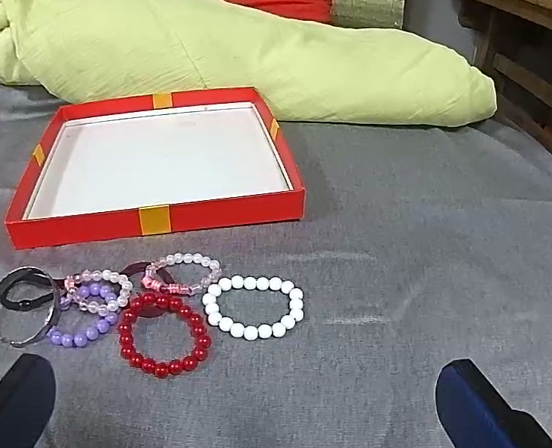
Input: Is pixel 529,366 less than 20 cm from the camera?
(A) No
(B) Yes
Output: A
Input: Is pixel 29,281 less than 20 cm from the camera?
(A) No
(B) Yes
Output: A
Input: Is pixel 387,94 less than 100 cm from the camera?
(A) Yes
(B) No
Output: A
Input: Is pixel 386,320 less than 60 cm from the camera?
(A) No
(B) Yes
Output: B
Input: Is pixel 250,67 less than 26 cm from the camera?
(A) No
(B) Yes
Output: A
